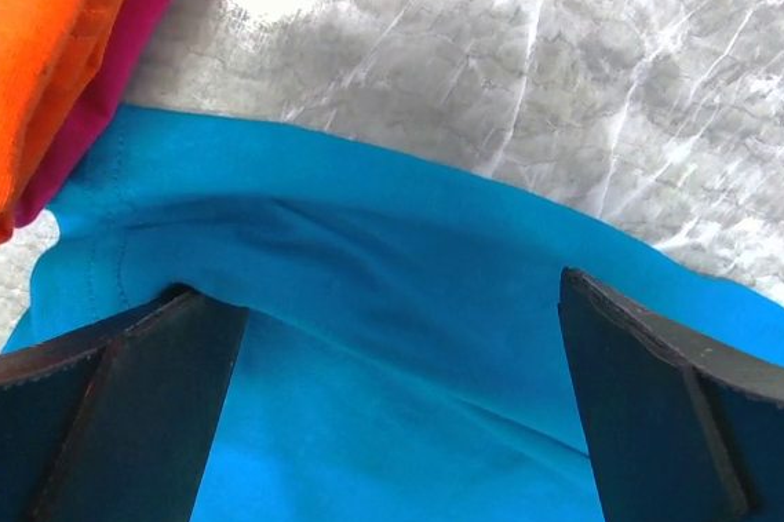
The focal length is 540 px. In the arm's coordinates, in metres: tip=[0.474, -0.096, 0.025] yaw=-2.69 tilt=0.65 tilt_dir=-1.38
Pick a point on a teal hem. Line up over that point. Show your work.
Teal hem: pixel (398, 294)
Where the gripper would land: (398, 266)
Gap right in the picture ≈ 0.000 m
Gap up in the picture ≈ -0.009 m
Picture right, in the arm's axes = (cos(yaw), sin(yaw)) = (cos(-2.69), sin(-2.69)) = (-0.900, -0.436)
Picture up, in the arm's axes = (-sin(yaw), cos(yaw)) = (0.436, -0.900)
Move = gap right × picture right + gap up × picture up = 0.000 × (-0.900, -0.436) + (-0.009) × (0.436, -0.900) = (-0.004, 0.008) m
New position = tip + move = (0.474, -0.096) + (-0.004, 0.008) = (0.470, -0.088) m
Length of the move = √((-0.004)² + 0.008²) = 0.009 m
Lined up to begin with (within 0.02 m)? 0.009 < 0.02, so yes
